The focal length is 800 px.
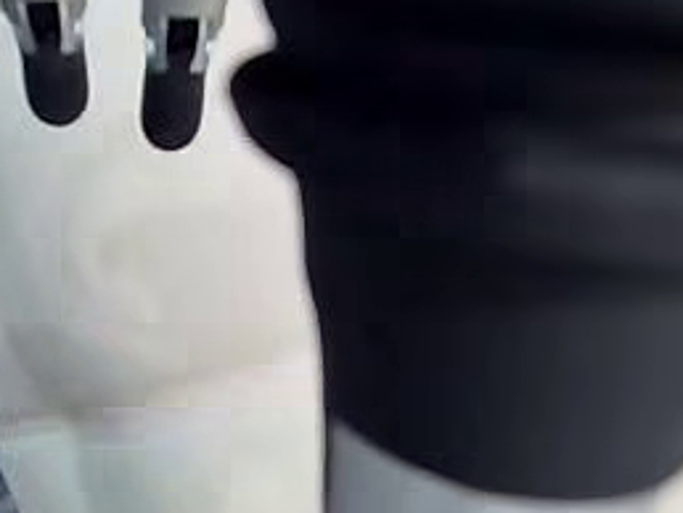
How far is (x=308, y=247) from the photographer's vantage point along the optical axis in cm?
6.4

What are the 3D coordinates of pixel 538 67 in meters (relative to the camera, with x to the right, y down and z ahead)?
(0.012, -0.012, 0.056)

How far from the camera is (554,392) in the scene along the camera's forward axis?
0.188 ft

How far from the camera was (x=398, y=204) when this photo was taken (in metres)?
0.06

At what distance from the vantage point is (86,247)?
326mm

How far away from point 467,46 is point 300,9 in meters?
0.01

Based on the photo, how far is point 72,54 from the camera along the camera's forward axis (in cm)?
17.1

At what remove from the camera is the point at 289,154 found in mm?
63

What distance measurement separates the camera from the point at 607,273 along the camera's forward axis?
0.184 ft

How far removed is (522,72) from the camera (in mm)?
56

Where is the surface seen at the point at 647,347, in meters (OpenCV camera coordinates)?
(0.019, 0.006, 0.058)

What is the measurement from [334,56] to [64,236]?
0.963ft

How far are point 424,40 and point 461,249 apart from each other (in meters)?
0.01

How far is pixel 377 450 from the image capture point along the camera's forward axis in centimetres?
6.3

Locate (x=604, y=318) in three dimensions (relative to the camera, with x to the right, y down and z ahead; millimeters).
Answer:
(17, 4, 57)
